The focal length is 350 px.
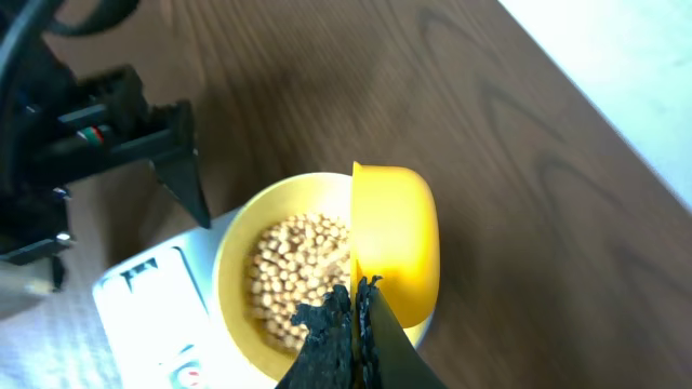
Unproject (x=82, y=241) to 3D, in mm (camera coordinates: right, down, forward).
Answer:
(-189, 36, 253)

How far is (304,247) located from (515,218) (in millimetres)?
202

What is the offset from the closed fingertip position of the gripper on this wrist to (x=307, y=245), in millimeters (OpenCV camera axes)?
(-22, -1, 131)

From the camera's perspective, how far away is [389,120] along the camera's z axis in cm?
33.0

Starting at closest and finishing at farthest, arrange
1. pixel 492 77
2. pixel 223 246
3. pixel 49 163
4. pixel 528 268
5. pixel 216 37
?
pixel 49 163
pixel 223 246
pixel 528 268
pixel 216 37
pixel 492 77

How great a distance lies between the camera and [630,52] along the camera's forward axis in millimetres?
327

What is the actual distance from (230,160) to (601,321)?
342 millimetres

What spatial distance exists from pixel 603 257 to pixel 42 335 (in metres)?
0.45

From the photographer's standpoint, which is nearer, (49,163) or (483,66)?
(49,163)

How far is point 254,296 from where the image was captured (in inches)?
8.19

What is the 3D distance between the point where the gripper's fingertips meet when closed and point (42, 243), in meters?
0.10

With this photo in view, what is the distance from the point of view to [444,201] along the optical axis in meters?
0.31

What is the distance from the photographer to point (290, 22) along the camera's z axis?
35.1 centimetres

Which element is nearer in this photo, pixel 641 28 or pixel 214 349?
pixel 214 349

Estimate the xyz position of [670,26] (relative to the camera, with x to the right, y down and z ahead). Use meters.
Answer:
(0.278, -0.141, 0.296)

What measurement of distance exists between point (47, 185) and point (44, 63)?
5.2 cm

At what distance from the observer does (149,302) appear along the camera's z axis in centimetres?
23.0

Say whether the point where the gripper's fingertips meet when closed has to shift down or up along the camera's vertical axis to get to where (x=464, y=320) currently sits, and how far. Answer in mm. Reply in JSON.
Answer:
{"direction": "down", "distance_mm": 67}

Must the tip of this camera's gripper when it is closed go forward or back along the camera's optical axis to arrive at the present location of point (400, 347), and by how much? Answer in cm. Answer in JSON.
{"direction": "back", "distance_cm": 2.8}

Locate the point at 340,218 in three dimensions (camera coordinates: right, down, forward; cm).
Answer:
(-0.2, 1.8, 23.5)

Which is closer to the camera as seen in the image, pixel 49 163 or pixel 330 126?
pixel 49 163

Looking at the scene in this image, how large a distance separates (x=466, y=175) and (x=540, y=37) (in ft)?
0.68

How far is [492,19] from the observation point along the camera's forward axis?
1.306 ft

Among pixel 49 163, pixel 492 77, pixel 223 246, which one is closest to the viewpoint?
pixel 49 163

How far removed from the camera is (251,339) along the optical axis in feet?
0.61

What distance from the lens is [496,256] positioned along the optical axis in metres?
0.30

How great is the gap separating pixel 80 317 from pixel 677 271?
49.8cm
